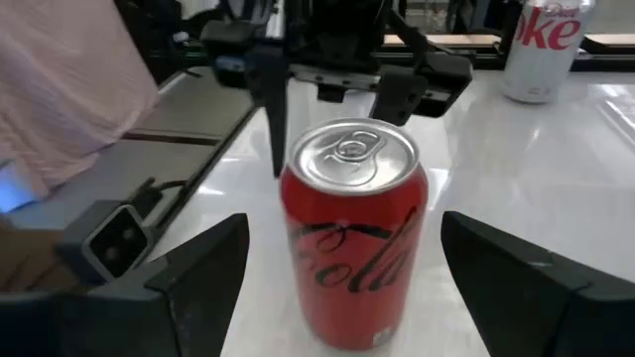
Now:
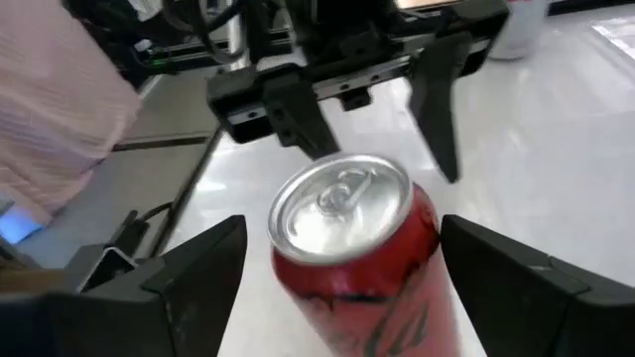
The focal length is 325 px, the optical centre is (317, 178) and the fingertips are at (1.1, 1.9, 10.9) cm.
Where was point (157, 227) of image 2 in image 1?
[169, 200]
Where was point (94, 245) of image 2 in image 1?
[109, 201]
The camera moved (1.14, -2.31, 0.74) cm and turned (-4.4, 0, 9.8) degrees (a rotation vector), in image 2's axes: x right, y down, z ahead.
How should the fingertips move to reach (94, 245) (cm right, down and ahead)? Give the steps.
In image 1: (109, 201)
Lens distortion: small
With the camera's turn undone = (109, 201) rotated by (4.4, 0, -9.8) degrees = (115, 211)
Disparity in y = 211 - 245 = -34 px
Pixels from centre = 211 - 178 = 33 px
Depth = (focal length * move down - pixels from centre * move ahead) / disparity = (325 * (-2.31) - 33 * 0.74) / (-34) = (-750.75 - 24.42) / (-34) = -775.17 / (-34) = 22.8 cm
Right of the camera ~ -15.8 cm
Down from the camera ~ 4.8 cm
From the fingertips = (right, down, depth) - fingertips = (-15.8, 4.8, 22.8) - (1.1, 1.9, 10.9) = (-16.9, 2.9, 11.9) cm
Between the fingers? no
